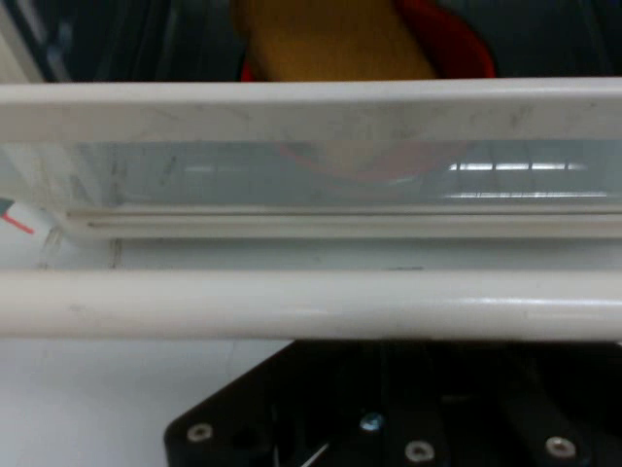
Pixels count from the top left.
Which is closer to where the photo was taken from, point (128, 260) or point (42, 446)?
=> point (42, 446)
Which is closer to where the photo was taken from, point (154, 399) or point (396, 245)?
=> point (154, 399)
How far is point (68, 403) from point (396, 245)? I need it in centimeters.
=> about 22.4 centimetres
